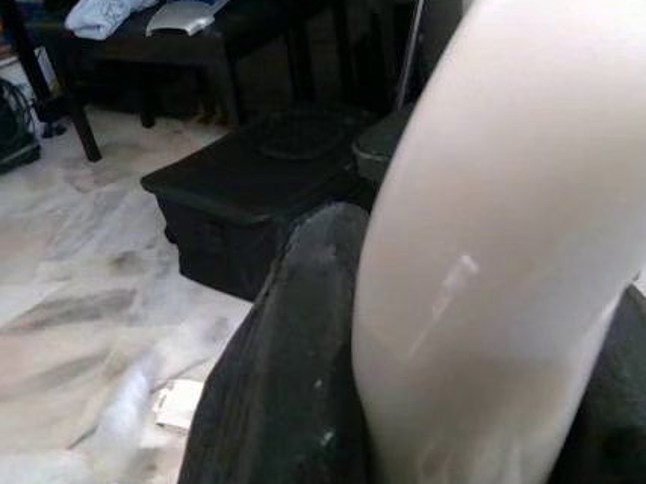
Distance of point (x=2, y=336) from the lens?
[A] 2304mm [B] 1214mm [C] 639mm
B
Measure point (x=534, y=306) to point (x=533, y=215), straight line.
10mm.
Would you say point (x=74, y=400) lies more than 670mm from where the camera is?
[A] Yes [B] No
A
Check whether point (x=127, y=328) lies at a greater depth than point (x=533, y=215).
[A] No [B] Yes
B
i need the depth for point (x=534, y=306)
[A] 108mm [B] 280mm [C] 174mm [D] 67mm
D
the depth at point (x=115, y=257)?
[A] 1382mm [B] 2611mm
A
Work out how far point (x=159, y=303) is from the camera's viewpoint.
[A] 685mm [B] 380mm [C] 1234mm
C
